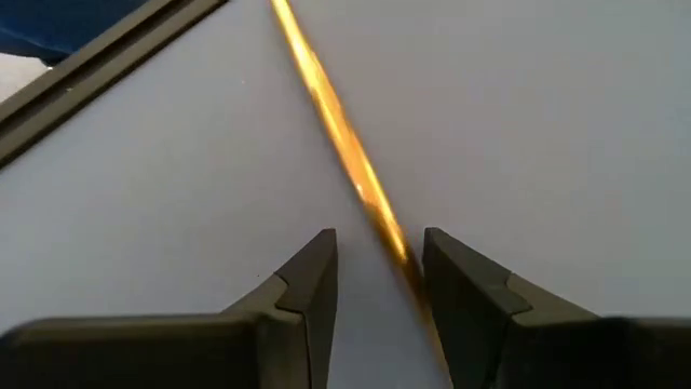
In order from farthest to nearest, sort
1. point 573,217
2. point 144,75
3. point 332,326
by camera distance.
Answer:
point 144,75
point 573,217
point 332,326

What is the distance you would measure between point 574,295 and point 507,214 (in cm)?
3.2

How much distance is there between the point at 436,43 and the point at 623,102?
7.2 cm

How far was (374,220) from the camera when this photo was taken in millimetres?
121

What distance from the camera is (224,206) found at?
124 millimetres

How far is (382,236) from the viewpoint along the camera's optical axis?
11.9cm

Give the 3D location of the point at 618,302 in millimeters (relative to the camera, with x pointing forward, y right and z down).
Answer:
(111, 87, 34)

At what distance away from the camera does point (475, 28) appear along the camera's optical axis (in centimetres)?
13.8

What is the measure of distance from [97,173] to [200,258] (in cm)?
5.3

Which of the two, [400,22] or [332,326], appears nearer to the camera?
[332,326]

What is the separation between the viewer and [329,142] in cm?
12.9

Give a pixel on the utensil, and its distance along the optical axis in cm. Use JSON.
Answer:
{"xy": [323, 97], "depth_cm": 13.0}

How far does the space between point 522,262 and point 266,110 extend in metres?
0.105

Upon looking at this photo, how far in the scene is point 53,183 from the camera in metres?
0.129

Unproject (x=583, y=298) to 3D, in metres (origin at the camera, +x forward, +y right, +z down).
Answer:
(0.112, 0.077, 0.033)

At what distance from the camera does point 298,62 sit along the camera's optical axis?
135mm

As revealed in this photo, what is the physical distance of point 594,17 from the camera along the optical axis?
0.449ft
